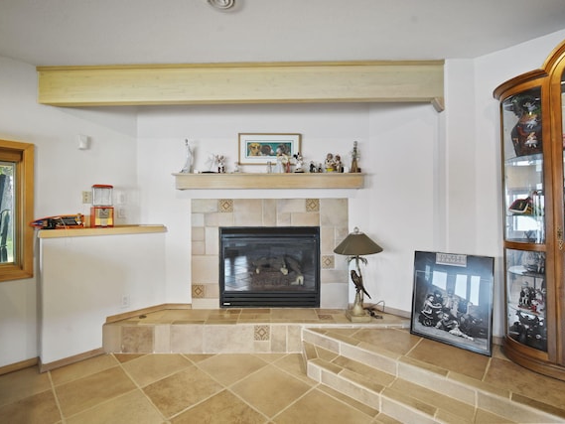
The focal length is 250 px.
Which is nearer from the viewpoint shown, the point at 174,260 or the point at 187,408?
the point at 187,408

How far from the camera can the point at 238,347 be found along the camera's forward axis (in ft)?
7.07

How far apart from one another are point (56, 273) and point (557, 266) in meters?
3.45

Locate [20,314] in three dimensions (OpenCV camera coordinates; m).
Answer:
(-2.09, 0.81, 1.92)

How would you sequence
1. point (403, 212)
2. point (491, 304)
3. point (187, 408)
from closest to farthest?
point (187, 408) < point (491, 304) < point (403, 212)

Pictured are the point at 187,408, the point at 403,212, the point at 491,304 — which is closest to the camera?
the point at 187,408

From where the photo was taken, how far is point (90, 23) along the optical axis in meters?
1.56

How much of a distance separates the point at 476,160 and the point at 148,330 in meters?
3.05

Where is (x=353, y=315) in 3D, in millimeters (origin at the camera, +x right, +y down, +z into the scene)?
(624, 923, 2263)

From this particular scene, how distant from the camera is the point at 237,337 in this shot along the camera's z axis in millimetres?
2161

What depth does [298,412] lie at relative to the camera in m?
1.51

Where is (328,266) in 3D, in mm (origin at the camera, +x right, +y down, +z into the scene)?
(463, 562, 2594)

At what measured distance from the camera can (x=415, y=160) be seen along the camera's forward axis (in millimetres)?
2344

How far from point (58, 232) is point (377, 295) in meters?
2.85

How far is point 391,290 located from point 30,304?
313 cm

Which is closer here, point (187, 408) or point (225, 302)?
point (187, 408)

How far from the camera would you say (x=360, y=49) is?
6.22 feet

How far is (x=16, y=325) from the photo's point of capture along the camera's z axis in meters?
1.90

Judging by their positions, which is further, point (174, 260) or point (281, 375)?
point (174, 260)

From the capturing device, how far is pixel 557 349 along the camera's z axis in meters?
1.55

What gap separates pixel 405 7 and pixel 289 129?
134 centimetres

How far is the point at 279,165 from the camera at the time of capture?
8.29 ft

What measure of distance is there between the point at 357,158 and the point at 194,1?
1.85m
